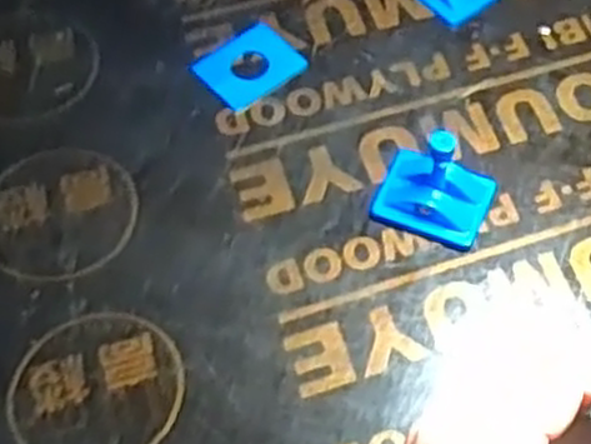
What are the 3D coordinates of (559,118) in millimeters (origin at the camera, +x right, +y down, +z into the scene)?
(119, -47, 402)

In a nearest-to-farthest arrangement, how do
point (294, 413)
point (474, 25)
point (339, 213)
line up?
point (294, 413)
point (339, 213)
point (474, 25)

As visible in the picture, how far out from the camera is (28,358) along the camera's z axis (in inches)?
14.40

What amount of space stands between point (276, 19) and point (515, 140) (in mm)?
129

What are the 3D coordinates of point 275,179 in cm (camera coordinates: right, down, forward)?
(-0.7, -1.8, 39.9)

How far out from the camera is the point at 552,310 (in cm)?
35.4

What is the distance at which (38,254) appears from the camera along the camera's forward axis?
390 millimetres

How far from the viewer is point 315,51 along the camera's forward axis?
433 mm

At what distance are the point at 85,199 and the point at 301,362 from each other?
11.7 centimetres

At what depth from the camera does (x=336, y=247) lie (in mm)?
379

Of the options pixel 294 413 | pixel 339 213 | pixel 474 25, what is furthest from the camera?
pixel 474 25

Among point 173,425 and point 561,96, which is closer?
point 173,425

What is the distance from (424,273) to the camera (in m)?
0.370

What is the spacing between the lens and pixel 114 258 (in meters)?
0.388

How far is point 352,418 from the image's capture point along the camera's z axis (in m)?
0.340

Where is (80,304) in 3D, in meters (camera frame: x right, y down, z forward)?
(-0.081, 0.033, 0.375)

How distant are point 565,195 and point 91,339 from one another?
200 mm

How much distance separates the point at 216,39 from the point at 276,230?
0.108 meters

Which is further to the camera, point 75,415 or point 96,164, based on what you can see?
point 96,164

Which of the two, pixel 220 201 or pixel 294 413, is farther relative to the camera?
pixel 220 201

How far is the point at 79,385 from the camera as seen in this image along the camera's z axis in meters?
0.359

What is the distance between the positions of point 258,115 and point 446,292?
0.119 meters
